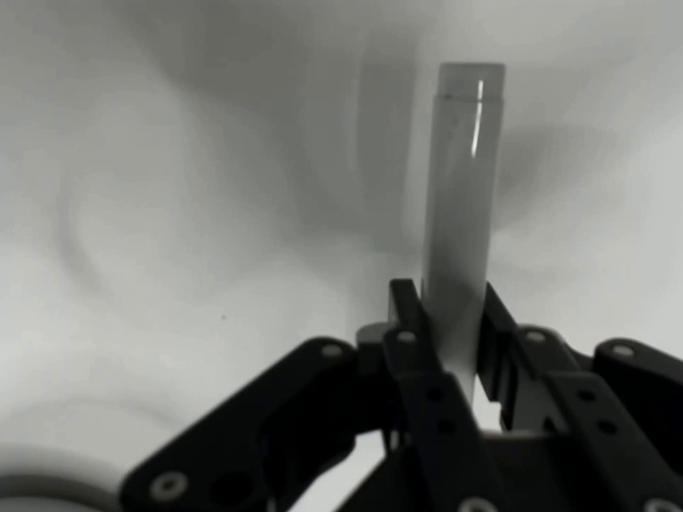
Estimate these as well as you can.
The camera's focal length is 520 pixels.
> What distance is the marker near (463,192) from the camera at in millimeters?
137 mm
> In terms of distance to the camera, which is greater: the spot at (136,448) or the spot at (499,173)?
the spot at (136,448)
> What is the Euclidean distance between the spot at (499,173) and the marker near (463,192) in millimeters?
65 mm
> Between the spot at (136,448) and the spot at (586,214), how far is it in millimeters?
242 mm
